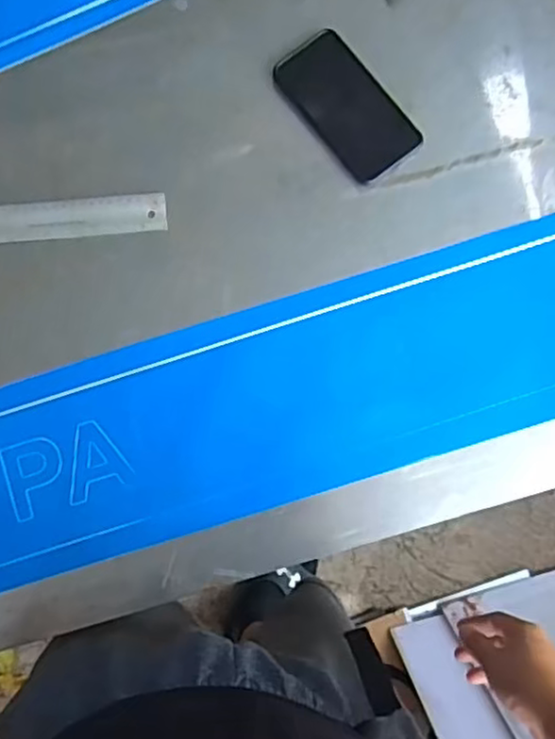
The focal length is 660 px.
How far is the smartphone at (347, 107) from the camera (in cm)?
69.1
